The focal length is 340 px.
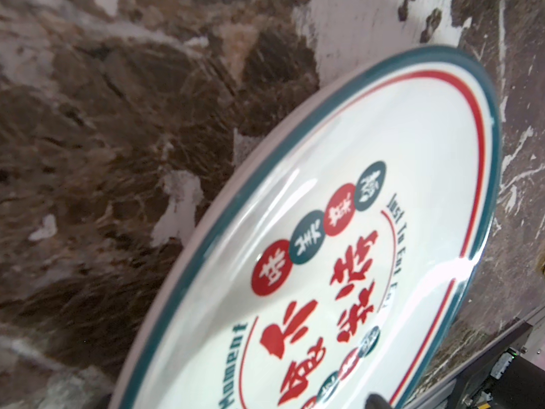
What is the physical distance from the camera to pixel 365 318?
173 mm

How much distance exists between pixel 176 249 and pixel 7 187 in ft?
0.15

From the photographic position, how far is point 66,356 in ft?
0.30

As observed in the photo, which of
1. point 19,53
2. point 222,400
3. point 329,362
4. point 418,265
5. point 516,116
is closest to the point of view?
point 19,53

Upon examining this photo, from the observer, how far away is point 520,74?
0.702 feet

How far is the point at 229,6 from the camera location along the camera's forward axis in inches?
3.59

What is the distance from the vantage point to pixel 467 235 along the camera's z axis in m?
0.20

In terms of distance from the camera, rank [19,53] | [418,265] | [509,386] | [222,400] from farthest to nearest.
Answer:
[509,386], [418,265], [222,400], [19,53]

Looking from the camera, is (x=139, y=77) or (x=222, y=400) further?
(x=222, y=400)

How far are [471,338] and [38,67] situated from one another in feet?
1.36

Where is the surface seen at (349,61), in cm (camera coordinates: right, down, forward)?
(2.6, -4.7, 12.5)

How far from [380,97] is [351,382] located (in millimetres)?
146

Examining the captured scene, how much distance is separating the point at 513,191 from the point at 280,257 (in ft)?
0.81

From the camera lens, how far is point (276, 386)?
14.0 cm

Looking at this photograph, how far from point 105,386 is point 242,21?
0.371 ft

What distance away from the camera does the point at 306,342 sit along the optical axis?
0.14m

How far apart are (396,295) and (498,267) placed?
20.5cm

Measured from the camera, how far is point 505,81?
0.21m

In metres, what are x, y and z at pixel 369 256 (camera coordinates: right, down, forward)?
(0.042, 0.022, 0.155)

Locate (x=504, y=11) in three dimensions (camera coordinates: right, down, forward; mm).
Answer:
(110, -86, 179)

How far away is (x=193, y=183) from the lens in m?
0.10

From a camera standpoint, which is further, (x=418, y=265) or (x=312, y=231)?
(x=418, y=265)

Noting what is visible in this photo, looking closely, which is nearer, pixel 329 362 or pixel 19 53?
pixel 19 53
